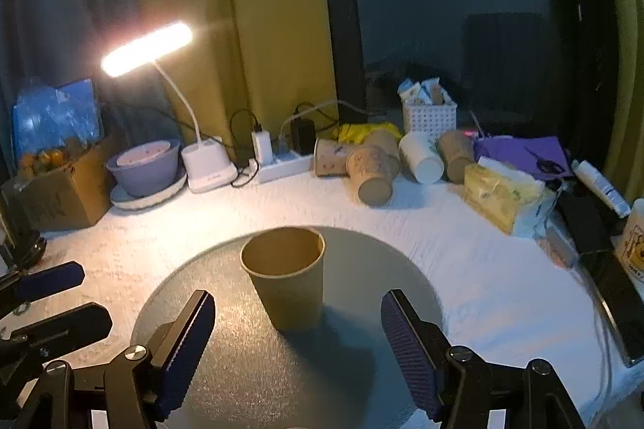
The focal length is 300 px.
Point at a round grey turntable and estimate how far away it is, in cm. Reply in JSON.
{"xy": [332, 379], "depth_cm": 21.1}
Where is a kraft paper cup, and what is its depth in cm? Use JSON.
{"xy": [281, 261], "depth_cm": 27.2}
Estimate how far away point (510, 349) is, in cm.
19.4
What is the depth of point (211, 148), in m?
0.577
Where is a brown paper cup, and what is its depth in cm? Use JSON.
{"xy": [370, 176], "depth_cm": 40.9}
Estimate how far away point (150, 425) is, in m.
0.050
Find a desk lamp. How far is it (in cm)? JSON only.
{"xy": [209, 165], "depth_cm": 58.8}
